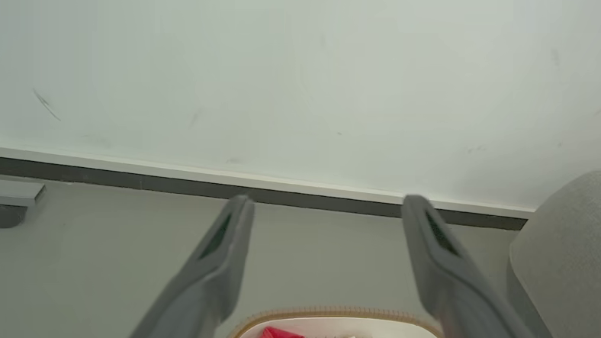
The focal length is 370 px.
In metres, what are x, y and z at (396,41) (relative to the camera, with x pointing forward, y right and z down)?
(0.648, 0.169, -0.224)

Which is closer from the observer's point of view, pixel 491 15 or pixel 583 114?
pixel 491 15

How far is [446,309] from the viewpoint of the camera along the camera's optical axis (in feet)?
0.249

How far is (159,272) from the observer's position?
645 mm

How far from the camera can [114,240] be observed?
68.3 centimetres

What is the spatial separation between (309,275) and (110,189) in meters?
0.453

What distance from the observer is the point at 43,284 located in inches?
23.14

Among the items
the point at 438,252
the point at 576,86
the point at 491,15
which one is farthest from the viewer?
the point at 576,86

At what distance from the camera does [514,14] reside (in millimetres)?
625

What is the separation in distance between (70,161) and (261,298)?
1.533 feet

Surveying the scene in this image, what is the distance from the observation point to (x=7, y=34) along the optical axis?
0.622 m

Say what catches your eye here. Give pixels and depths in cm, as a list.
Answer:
- basket (393, 331): 48.5 cm

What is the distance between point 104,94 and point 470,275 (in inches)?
29.21

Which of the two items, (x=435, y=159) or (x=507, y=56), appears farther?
(x=435, y=159)

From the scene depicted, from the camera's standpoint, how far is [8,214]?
25.44 inches

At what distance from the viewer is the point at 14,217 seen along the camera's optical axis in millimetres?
654

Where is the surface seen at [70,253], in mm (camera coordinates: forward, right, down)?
(643, -394, 145)

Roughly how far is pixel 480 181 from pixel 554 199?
9.22 inches
